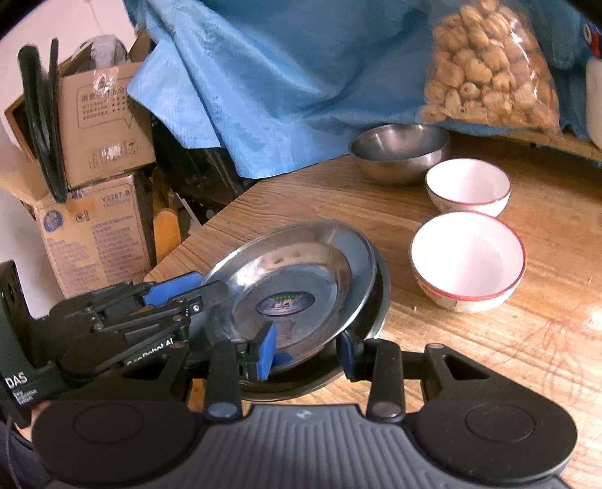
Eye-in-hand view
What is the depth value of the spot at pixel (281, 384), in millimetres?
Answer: The camera is 135 mm from the spot at pixel (281, 384).
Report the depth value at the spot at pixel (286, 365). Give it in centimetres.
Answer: Looks like 12.8 cm.
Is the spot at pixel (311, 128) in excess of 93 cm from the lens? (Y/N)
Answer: N
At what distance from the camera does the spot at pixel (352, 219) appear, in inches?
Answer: That's 11.9 in.
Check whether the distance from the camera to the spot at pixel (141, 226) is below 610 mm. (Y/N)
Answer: Y
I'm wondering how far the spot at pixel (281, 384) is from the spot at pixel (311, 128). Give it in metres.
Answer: approx 0.411 m
